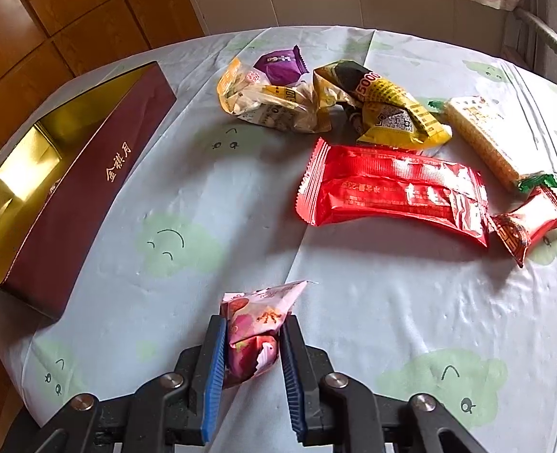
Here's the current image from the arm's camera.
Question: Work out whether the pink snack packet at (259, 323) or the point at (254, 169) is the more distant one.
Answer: point at (254, 169)

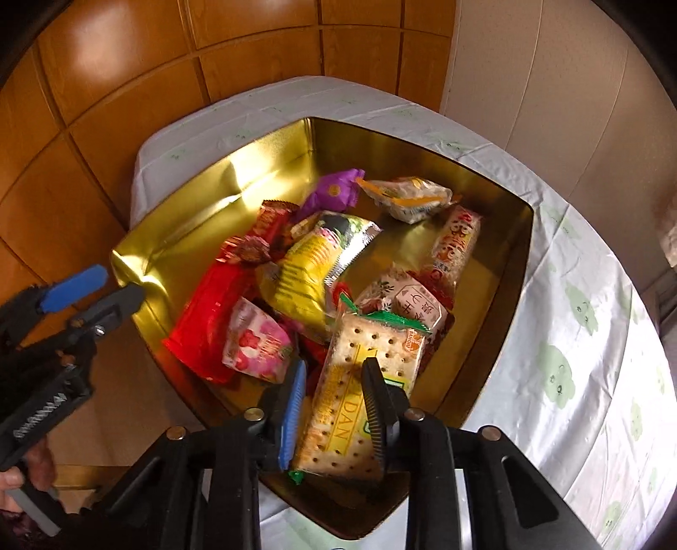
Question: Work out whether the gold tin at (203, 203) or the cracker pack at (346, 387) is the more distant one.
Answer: gold tin

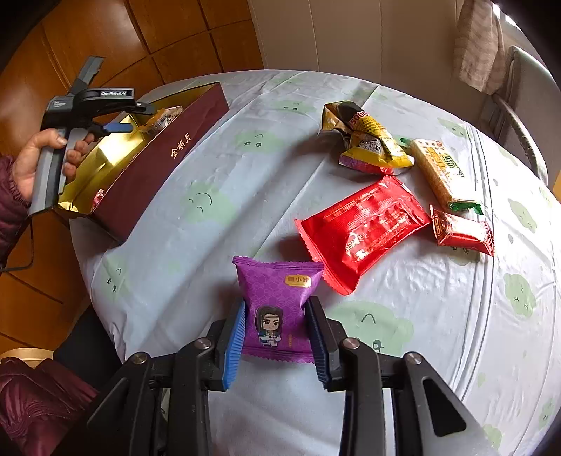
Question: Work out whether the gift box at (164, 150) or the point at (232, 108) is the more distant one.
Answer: point at (232, 108)

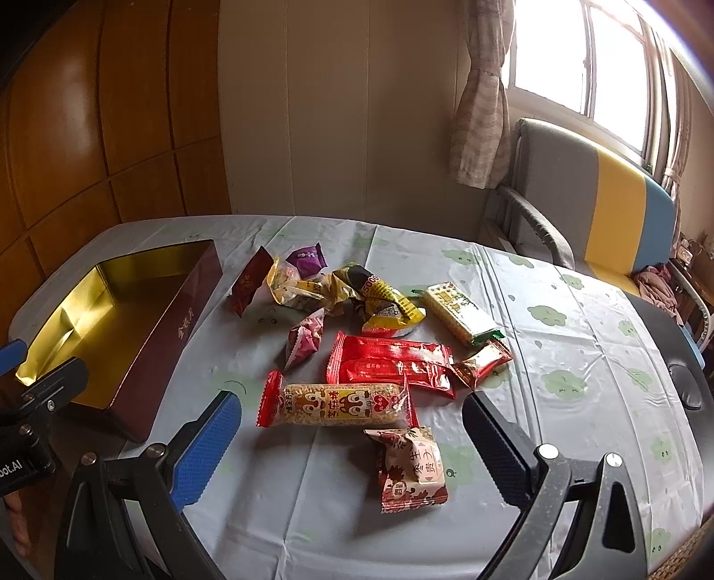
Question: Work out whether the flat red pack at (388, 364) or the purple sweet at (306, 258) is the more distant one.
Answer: purple sweet

